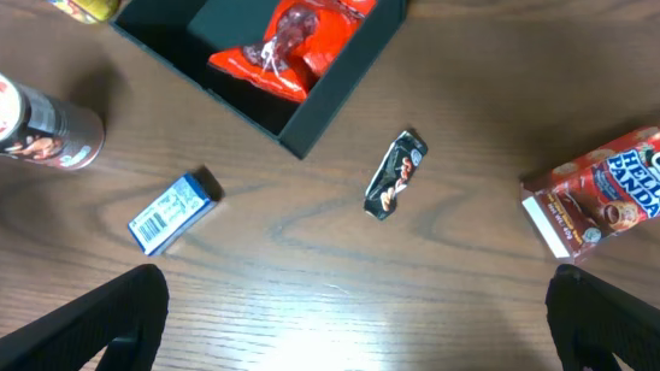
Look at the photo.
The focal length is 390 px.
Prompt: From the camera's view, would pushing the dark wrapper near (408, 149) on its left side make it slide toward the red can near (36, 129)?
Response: no

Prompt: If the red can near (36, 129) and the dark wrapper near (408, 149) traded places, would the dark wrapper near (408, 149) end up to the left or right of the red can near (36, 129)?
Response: left

